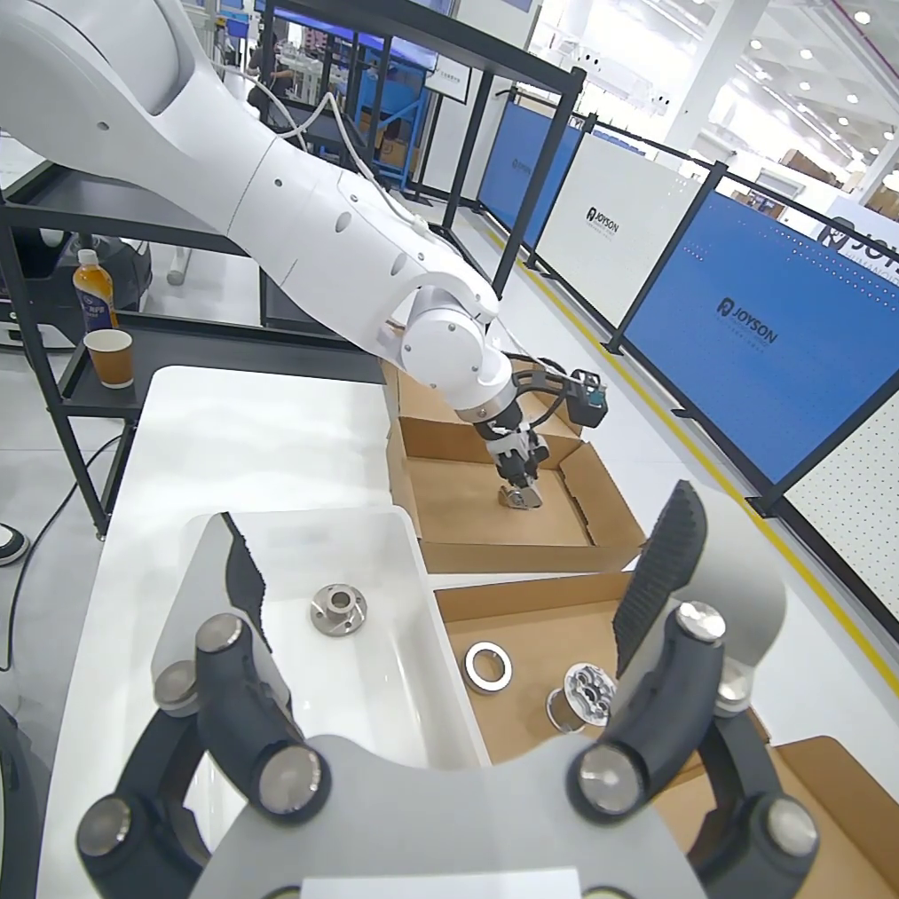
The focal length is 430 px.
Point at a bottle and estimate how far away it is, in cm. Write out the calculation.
Position in the image: (90, 281)
Edges: (88, 249), (98, 328)
Apparent size = √((98 − 88)² + (328 − 249)²) = 80 px
Actual size ≈ 12.1 cm
Depth = focal length × actual size ÷ apparent size = 430 × 12.1 ÷ 80 = 65.0 cm
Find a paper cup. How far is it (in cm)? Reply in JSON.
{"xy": [110, 346], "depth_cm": 62.0}
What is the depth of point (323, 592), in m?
0.415
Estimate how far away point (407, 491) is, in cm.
47.0
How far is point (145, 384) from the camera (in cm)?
67.9
